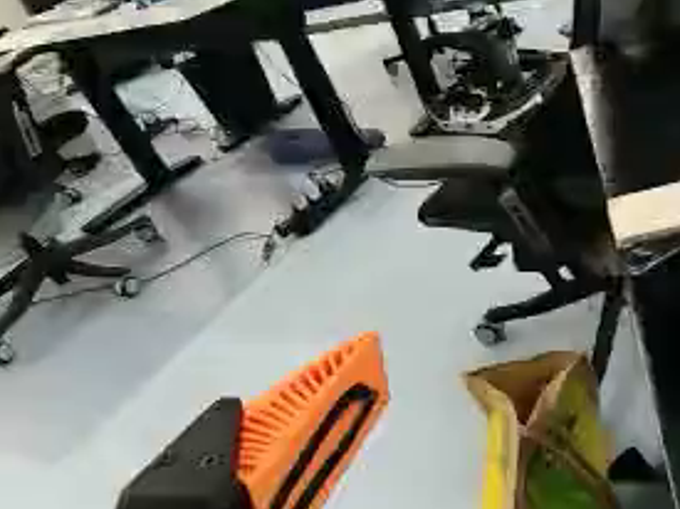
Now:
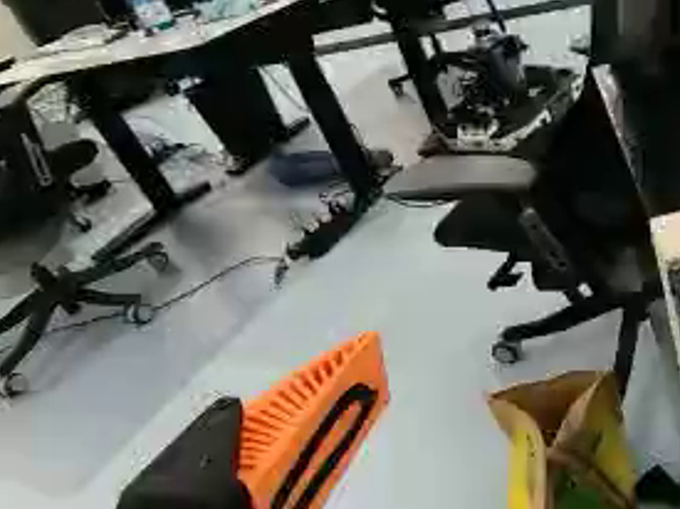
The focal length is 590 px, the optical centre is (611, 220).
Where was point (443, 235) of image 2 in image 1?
[427, 215]
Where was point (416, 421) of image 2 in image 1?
[398, 398]
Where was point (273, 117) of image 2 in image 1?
[266, 93]
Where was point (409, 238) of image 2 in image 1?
[396, 217]
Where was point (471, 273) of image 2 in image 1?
[454, 253]
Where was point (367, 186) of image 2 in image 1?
[358, 165]
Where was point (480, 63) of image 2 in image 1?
[475, 44]
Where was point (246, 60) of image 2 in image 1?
[239, 35]
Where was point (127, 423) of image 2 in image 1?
[112, 394]
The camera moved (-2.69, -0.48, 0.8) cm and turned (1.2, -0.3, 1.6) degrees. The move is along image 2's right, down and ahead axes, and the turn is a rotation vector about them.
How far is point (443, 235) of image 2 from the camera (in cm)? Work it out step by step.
Same point in image 1: (427, 215)
Lens distortion: small
Corrected for the turn = (427, 215) rotated by (-1.2, 0.3, -1.6) degrees = (430, 232)
Disparity in x = 430 - 443 = -13 px
Pixels from centre = 430 - 611 = -181 px
Depth = (focal length * move right - pixels from centre * move ahead) / disparity = (590 * (-2.69) - (-181) * 0.8) / (-13) = (-1587.1 - (-144.8)) / (-13) = -1442.3 / (-13) = 110.9 cm
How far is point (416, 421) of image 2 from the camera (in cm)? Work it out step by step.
Same point in image 1: (398, 398)
Lens distortion: small
Corrected for the turn = (398, 398) rotated by (-1.2, 0.3, -1.6) degrees = (405, 417)
Disparity in x = 405 - 416 = -11 px
Pixels from centre = 405 - 611 = -206 px
Depth = (focal length * move right - pixels from centre * move ahead) / disparity = (590 * (-2.69) - (-206) * 0.8) / (-11) = (-1587.1 - (-164.8)) / (-11) = -1422.3 / (-11) = 129.3 cm
